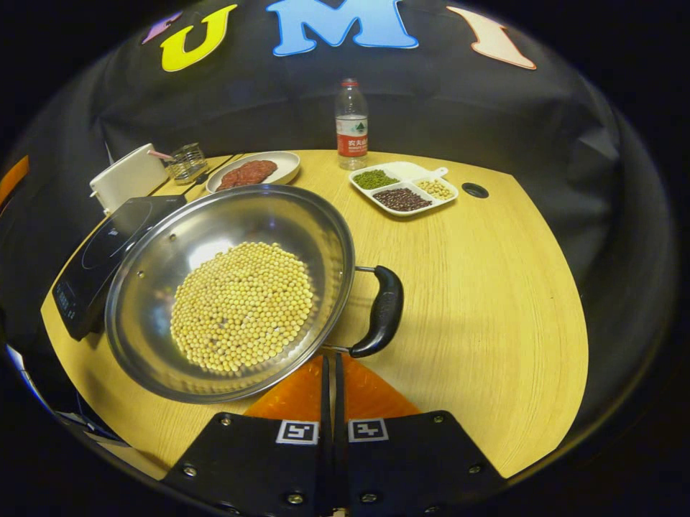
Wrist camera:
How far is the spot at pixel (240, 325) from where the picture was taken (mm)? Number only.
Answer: 197
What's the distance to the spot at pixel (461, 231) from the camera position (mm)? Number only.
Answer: 301
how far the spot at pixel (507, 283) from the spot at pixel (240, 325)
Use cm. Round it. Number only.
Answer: 31
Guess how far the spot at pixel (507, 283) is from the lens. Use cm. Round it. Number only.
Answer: 23
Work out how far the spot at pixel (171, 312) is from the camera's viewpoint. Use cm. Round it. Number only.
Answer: 20
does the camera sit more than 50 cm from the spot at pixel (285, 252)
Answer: no
